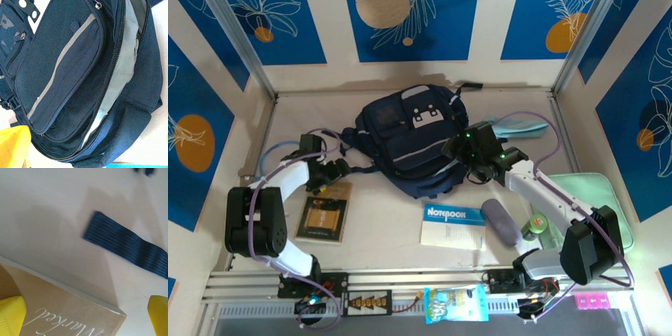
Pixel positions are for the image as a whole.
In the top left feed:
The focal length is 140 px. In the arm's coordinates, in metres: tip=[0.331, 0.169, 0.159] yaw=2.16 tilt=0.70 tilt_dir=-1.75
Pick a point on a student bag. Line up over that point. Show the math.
Student bag: pixel (73, 70)
Going straight down, the gripper lands at: (139, 109)
Gap right in the picture ≈ -0.083 m
Gap up in the picture ≈ 0.053 m
Picture right, in the arm's axes = (cos(yaw), sin(yaw)) = (cos(2.16), sin(2.16)) = (-0.556, 0.831)
Picture up, in the arm's axes = (-sin(yaw), cos(yaw)) = (-0.831, -0.556)
Move = gap right × picture right + gap up × picture up = -0.083 × (-0.556, 0.831) + 0.053 × (-0.831, -0.556) = (0.002, -0.098) m
New position = tip + move = (0.331, 0.169) + (0.002, -0.098) = (0.333, 0.071) m
Length of the move = √(0.002² + (-0.098)²) = 0.098 m
Lined up before the move (within 0.02 m)? 0.098 ≥ 0.02, so no
